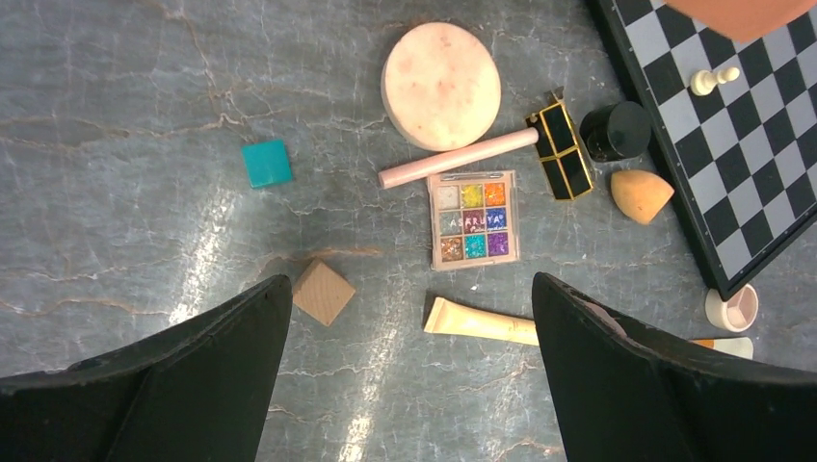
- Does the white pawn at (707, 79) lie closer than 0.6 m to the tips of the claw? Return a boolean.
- true
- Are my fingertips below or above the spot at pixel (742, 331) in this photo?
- above
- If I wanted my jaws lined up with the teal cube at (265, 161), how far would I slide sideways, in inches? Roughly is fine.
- 3 in left
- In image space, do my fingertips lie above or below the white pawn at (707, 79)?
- below
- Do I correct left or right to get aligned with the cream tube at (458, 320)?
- right
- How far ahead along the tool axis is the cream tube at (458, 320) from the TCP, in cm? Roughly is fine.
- 6 cm
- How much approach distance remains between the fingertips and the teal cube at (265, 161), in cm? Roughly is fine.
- 11 cm
